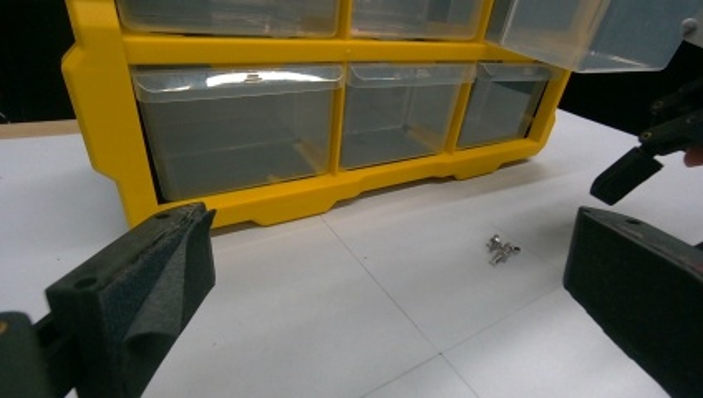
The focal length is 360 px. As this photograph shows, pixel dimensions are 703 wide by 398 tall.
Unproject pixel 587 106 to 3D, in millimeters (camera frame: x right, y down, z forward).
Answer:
(532, -209, 806)

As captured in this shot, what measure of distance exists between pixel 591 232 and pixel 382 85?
0.594 feet

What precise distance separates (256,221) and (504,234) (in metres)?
0.19

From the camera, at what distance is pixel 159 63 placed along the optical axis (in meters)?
0.17

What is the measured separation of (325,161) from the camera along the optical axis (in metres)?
0.27

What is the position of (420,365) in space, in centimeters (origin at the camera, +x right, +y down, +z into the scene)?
(3.3, 8.1, 17.4)

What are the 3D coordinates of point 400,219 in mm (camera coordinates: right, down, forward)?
(38, 15, 279)

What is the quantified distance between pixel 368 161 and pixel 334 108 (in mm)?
61

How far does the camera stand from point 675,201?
353mm

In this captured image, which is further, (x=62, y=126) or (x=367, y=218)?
(x=62, y=126)

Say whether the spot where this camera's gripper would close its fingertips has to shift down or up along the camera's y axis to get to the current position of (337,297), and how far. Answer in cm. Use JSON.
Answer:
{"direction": "down", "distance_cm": 4.8}

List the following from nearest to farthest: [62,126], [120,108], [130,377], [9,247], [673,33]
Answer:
[130,377] → [120,108] → [9,247] → [673,33] → [62,126]

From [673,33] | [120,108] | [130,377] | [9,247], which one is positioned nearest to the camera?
[130,377]

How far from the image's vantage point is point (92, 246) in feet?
0.71

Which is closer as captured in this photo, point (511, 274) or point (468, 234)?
point (511, 274)

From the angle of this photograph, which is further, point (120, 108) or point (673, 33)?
point (673, 33)

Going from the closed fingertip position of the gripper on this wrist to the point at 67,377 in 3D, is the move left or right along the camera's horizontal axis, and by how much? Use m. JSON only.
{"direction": "left", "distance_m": 0.053}

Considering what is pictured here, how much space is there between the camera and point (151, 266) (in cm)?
6.6

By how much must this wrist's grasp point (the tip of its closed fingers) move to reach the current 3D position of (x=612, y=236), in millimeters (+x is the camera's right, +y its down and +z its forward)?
(47, 0, -37)

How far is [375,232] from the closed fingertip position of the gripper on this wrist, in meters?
0.15

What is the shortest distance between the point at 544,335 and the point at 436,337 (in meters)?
0.06

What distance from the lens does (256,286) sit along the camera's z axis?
205mm

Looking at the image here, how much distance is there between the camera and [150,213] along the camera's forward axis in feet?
0.67

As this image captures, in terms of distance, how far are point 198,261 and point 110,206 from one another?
0.21 meters

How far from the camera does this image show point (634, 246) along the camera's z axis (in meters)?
0.07

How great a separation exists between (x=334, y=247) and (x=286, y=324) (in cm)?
6.7

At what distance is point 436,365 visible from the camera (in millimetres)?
175
